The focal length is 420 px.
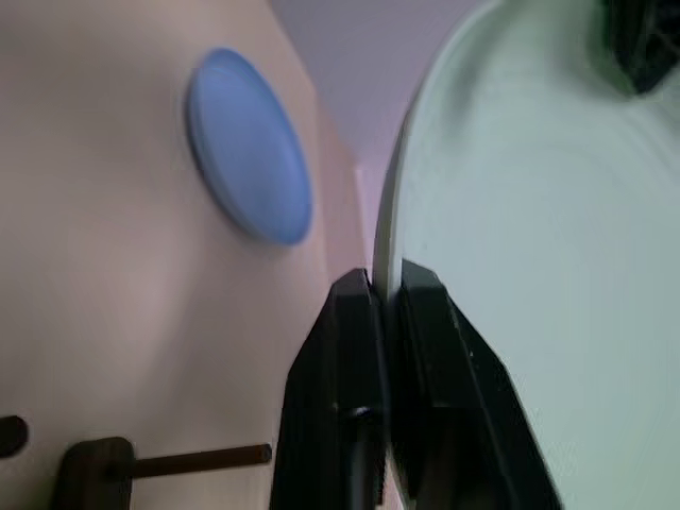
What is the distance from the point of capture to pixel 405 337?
0.233 feet

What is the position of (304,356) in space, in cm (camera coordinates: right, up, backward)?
(-0.5, -1.7, -6.9)

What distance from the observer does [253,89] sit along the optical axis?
44.3 cm

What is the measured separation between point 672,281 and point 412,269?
0.146 meters

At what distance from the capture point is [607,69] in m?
0.149

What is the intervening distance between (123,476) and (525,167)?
0.207 meters

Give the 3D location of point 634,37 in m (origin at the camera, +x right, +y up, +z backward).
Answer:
(0.101, 0.072, -0.139)

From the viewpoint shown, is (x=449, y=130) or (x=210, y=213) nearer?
(x=449, y=130)

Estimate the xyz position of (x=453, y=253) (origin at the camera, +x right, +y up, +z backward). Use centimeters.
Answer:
(3.4, 0.0, -11.9)

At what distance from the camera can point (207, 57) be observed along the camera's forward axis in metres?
0.381

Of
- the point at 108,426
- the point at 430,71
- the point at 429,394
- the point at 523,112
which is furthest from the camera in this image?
the point at 108,426

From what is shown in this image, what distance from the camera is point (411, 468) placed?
67 millimetres

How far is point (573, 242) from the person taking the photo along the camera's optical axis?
147 mm

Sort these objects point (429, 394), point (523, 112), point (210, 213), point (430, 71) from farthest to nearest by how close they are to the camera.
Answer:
1. point (210, 213)
2. point (523, 112)
3. point (430, 71)
4. point (429, 394)

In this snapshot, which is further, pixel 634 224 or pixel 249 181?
pixel 249 181

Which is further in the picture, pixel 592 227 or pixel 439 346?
pixel 592 227

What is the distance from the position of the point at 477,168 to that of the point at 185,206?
23.2cm

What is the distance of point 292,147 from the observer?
0.503 m

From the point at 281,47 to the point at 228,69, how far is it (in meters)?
0.242

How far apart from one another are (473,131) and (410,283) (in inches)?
2.77

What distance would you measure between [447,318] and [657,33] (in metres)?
0.135

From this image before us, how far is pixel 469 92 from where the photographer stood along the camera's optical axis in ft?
0.397

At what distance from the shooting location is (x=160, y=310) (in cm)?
25.8
